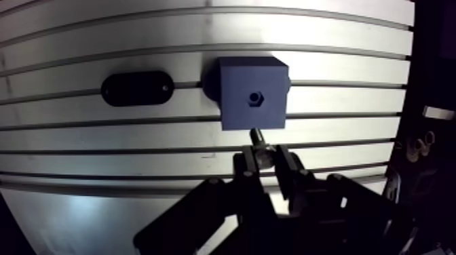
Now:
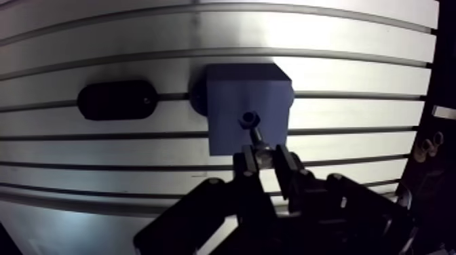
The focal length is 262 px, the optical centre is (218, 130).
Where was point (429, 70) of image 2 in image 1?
[408, 62]
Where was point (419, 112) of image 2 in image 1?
[402, 99]
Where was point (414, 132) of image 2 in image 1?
[398, 117]
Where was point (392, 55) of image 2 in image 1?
[374, 49]
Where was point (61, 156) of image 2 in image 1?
[80, 142]
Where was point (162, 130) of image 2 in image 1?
[177, 115]
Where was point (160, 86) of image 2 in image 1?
[176, 76]
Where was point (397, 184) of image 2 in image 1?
[386, 166]
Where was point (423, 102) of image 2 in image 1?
[404, 90]
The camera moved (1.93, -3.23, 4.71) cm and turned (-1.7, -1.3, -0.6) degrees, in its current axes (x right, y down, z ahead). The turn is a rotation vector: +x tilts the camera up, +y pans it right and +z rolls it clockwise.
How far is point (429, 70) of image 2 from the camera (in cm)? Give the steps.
Same point in image 1: (408, 62)
Lens distortion: too large to triangulate
Depth by eye ≈ 27.5 cm
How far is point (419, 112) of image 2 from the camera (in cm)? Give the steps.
Same point in image 1: (402, 99)
Lens distortion: too large to triangulate
Depth by eye ≈ 30.4 cm
